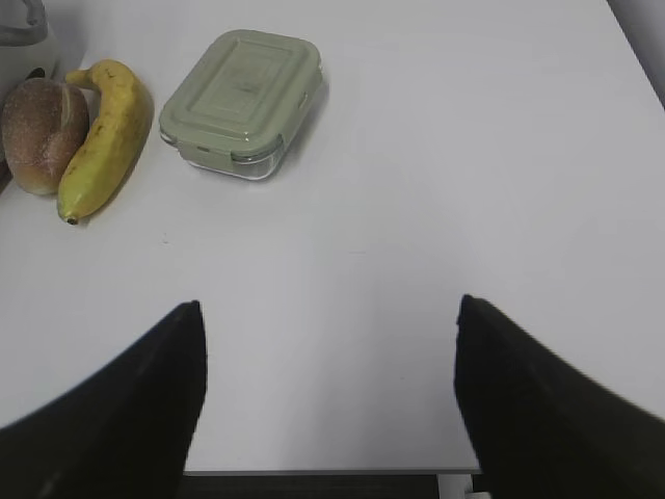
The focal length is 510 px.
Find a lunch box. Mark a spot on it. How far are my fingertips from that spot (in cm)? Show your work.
Where the fingertips would meet: at (329, 337), depth ≈ 12.1 cm
Lunch box: at (241, 102), depth ≈ 40.3 cm
Ahead = object depth - fingertip depth = 40.3 - 12.1 = 28.2 cm
Right of the fingertips ≈ -7.2 cm
Down from the fingertips ≈ -12.6 cm
Distance = √(ahead² + right² + down²) = √(28.2² + (-7.2)² + (-12.6)²) = 31.7 cm
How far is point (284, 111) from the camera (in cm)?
40.0
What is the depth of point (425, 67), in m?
0.506
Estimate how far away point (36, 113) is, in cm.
40.6
